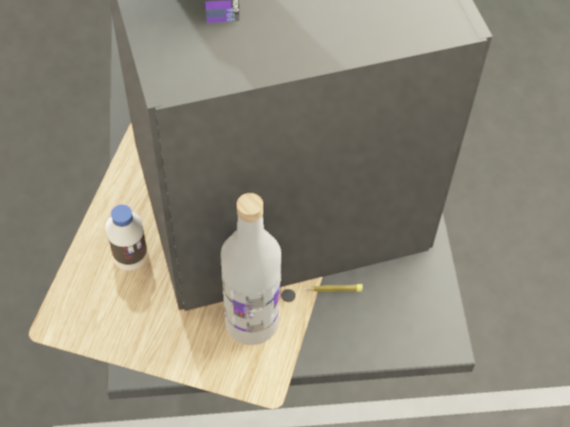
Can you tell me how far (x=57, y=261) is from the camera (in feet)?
8.278

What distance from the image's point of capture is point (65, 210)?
261.1 centimetres

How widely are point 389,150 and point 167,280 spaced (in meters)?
0.412

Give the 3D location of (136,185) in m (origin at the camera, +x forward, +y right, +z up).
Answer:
(1.519, -0.232, 0.044)

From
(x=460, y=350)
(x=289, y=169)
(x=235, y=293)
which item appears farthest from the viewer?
(x=460, y=350)

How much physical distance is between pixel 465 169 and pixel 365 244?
1386 mm

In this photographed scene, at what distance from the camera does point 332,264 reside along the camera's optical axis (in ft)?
4.631

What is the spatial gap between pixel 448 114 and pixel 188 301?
46.0 centimetres

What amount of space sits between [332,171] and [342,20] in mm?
203

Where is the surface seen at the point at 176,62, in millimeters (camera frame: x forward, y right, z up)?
(1057, -117, 165)

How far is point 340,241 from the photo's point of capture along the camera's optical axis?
1.363 m

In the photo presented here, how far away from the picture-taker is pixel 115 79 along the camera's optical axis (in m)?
1.638

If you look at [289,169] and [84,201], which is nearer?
[289,169]

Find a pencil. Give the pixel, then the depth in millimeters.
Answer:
[335,288], 1414 millimeters

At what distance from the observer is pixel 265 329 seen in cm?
134.3

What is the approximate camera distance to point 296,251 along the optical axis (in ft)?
4.427

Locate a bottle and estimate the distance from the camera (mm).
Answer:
[250, 276], 1213 mm

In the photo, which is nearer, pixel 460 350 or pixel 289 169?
pixel 289 169

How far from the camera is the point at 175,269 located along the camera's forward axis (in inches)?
51.30
